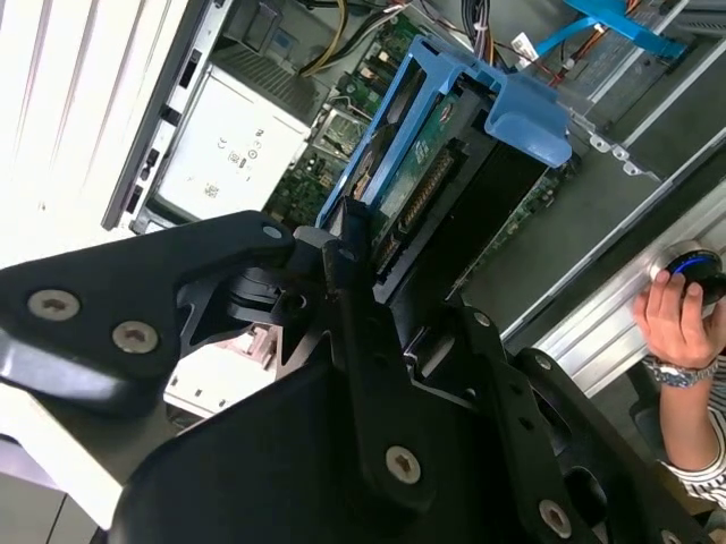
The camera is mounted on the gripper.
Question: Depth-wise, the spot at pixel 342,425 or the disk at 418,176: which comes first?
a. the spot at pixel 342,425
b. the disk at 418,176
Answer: a

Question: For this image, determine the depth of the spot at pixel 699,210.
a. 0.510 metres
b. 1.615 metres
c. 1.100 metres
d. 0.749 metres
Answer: a

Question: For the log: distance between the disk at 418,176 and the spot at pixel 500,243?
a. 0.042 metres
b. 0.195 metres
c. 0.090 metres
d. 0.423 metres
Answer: d

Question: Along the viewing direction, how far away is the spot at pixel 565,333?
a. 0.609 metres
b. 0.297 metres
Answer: a

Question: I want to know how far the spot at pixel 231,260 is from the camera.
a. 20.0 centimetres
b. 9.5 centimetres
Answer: b

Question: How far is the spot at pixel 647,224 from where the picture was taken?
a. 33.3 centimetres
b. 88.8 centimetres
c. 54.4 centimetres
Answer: a

